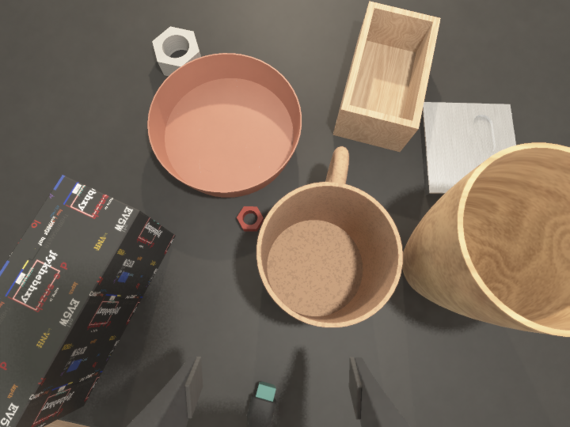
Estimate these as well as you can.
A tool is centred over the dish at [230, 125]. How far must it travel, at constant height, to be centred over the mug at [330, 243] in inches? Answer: about 5.5 inches
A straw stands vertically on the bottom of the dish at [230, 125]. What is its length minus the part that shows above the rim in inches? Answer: about 1.1 inches
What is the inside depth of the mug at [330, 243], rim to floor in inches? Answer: about 3.5 inches
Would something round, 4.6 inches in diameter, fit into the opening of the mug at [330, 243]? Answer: no
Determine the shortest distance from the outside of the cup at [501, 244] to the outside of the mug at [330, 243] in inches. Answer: about 0.6 inches
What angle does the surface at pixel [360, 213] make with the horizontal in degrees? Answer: about 90°
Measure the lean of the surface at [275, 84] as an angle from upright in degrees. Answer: about 10°
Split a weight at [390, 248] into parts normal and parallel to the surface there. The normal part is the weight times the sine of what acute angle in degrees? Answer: about 0°
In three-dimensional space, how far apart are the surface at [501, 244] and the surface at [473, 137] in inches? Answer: about 4.2 inches
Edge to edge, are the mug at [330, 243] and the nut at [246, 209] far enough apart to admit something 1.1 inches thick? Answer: no
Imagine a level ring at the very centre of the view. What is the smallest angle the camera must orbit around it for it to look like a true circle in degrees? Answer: about 14°
